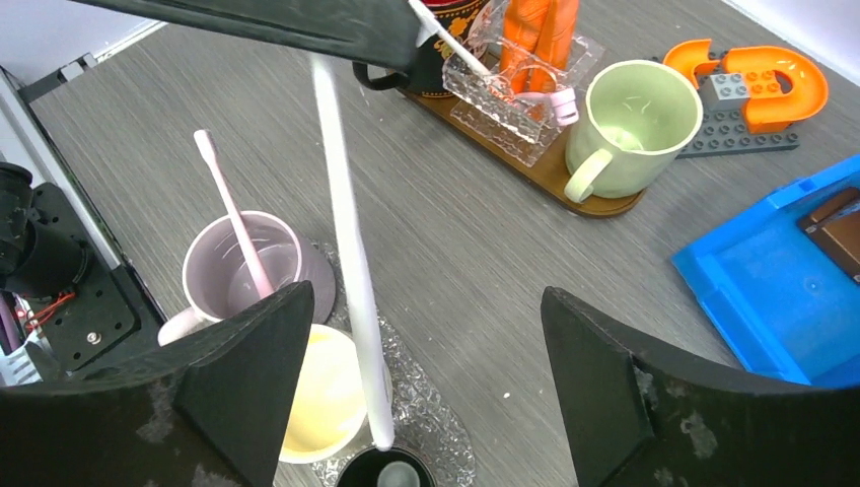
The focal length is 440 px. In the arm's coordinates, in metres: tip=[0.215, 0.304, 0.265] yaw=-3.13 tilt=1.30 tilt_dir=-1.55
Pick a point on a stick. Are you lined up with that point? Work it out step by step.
Stick: at (350, 233)
Spot straight below the gripper: (440, 381)
Offset right in the picture ~ -0.022 m
Offset up in the picture ~ 0.015 m
Picture right, in the arm's axes = (cos(yaw), sin(yaw)) = (cos(-3.13), sin(-3.13)) = (-1.000, -0.012)
Picture up, in the arm's axes = (-sin(yaw), cos(yaw)) = (0.012, -1.000)
Move = offset right * picture right + offset up * picture up = -0.022 * (-1.000, -0.012) + 0.015 * (0.012, -1.000) = (0.022, -0.015) m
Target = tip + move = (0.215, 0.304) + (0.022, -0.015) = (0.237, 0.289) m
Distance to move = sqrt(0.022**2 + (-0.015)**2) = 0.027 m
Lined up (within 0.02 m)? 0.027 >= 0.02, so no
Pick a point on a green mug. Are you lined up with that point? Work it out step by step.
Green mug: at (634, 122)
Spot straight below the gripper: (440, 381)
Offset right in the picture ~ 0.179 m
Offset up in the picture ~ 0.216 m
Picture right, in the arm's axes = (cos(yaw), sin(yaw)) = (cos(-3.13), sin(-3.13)) = (-1.000, -0.012)
Picture up, in the arm's axes = (-sin(yaw), cos(yaw)) = (0.012, -1.000)
Move = offset right * picture right + offset up * picture up = 0.179 * (-1.000, -0.012) + 0.216 * (0.012, -1.000) = (-0.176, -0.218) m
Target = tip + move = (0.215, 0.304) + (-0.176, -0.218) = (0.039, 0.086) m
Distance to move = sqrt((-0.176)**2 + (-0.218)**2) = 0.280 m
Lined up (within 0.02 m)? 0.280 >= 0.02, so no
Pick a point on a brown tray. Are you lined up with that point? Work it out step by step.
Brown tray: at (539, 172)
Spot straight below the gripper: (440, 381)
Offset right in the picture ~ 0.096 m
Offset up in the picture ~ 0.186 m
Picture right, in the arm's axes = (cos(yaw), sin(yaw)) = (cos(-3.13), sin(-3.13)) = (-1.000, -0.012)
Picture up, in the arm's axes = (-sin(yaw), cos(yaw)) = (0.012, -1.000)
Move = offset right * picture right + offset up * picture up = 0.096 * (-1.000, -0.012) + 0.186 * (0.012, -1.000) = (-0.094, -0.187) m
Target = tip + move = (0.215, 0.304) + (-0.094, -0.187) = (0.121, 0.117) m
Distance to move = sqrt((-0.094)**2 + (-0.187)**2) = 0.209 m
Lined up (within 0.02 m)? 0.209 >= 0.02, so no
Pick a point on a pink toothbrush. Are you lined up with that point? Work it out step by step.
Pink toothbrush: at (236, 224)
Spot straight below the gripper: (440, 381)
Offset right in the picture ~ -0.153 m
Offset up in the picture ~ 0.105 m
Picture right, in the arm's axes = (cos(yaw), sin(yaw)) = (cos(-3.13), sin(-3.13)) = (-1.000, -0.012)
Picture up, in the arm's axes = (-sin(yaw), cos(yaw)) = (0.012, -1.000)
Move = offset right * picture right + offset up * picture up = -0.153 * (-1.000, -0.012) + 0.105 * (0.012, -1.000) = (0.154, -0.103) m
Target = tip + move = (0.215, 0.304) + (0.154, -0.103) = (0.369, 0.201) m
Distance to move = sqrt(0.154**2 + (-0.103)**2) = 0.185 m
Lined up (within 0.02 m)? 0.185 >= 0.02, so no
